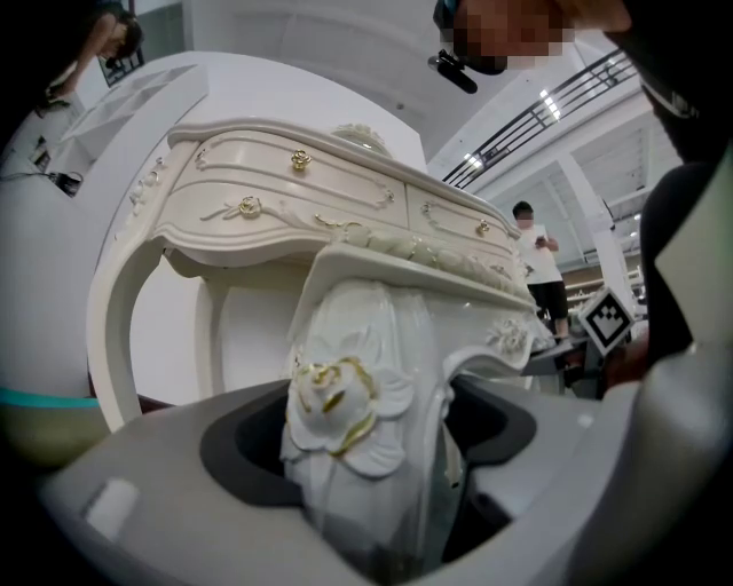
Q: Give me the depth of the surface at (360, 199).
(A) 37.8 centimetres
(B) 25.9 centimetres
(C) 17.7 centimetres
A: (B)
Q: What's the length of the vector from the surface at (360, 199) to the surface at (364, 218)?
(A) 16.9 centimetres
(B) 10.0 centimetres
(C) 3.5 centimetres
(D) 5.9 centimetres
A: (C)
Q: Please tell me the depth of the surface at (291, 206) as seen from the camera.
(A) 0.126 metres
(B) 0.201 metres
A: (B)
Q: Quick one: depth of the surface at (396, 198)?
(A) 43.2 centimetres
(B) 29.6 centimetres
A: (B)
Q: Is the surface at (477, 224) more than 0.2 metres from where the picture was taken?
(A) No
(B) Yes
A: (B)
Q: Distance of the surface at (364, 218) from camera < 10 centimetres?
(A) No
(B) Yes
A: (A)
